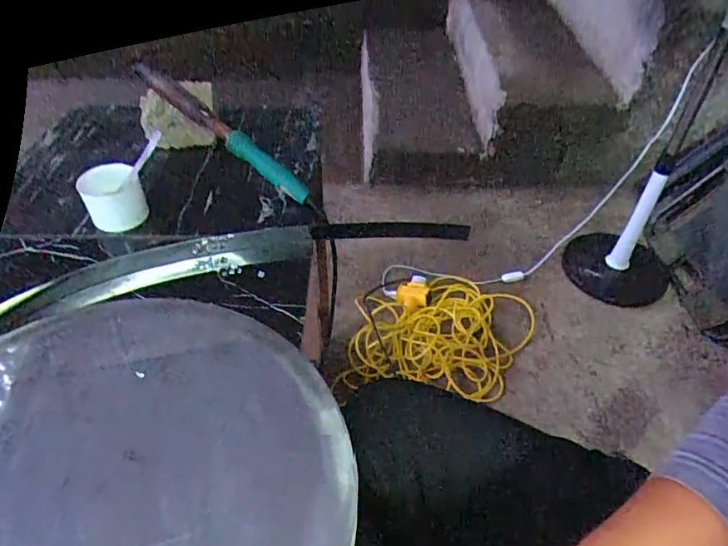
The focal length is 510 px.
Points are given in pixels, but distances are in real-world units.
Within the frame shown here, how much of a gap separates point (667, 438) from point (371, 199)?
1.02 metres

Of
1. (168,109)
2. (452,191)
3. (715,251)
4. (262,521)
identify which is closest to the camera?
(262,521)

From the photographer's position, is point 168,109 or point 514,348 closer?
point 168,109

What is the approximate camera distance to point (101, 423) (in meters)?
0.42

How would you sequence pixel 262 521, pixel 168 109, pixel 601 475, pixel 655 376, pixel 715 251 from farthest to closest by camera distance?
pixel 715 251 > pixel 655 376 > pixel 168 109 > pixel 601 475 > pixel 262 521

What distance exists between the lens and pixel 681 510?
1.034 ft

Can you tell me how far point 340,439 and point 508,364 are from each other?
2.807ft

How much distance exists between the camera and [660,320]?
1336mm

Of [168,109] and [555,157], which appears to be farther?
[555,157]

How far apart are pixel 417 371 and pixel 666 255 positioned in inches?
32.86

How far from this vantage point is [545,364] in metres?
1.21

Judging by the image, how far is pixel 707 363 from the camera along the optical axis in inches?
47.52

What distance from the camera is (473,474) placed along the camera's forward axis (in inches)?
19.14

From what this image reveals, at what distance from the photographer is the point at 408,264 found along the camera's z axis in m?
1.44

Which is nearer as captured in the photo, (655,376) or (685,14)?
(655,376)

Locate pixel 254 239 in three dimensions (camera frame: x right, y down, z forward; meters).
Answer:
(-0.124, -0.038, 0.572)

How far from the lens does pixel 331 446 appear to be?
1.362 ft

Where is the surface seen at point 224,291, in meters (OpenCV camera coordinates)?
(-0.145, 0.019, 0.527)

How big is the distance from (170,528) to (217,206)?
15.99 inches

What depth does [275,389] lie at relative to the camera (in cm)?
45.4

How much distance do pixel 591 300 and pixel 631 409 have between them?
1.079 feet

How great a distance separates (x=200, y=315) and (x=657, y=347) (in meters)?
1.17

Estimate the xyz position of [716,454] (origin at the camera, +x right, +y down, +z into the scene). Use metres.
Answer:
(0.232, 0.119, 0.333)
